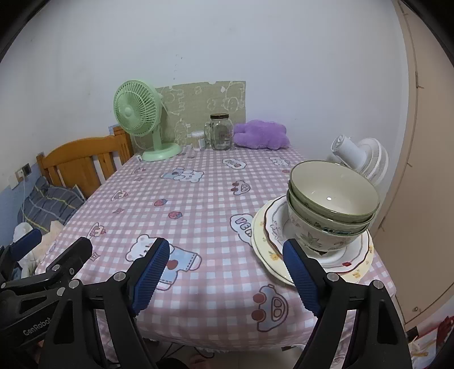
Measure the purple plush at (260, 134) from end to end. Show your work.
Physical size ≈ 21.3 cm
Edges: (233, 133), (286, 136)
Apparent size = sqrt((286 - 233)^2 + (136 - 133)^2) = 53 px
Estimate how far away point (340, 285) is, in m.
0.060
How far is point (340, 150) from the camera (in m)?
0.583
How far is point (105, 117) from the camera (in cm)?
66.7
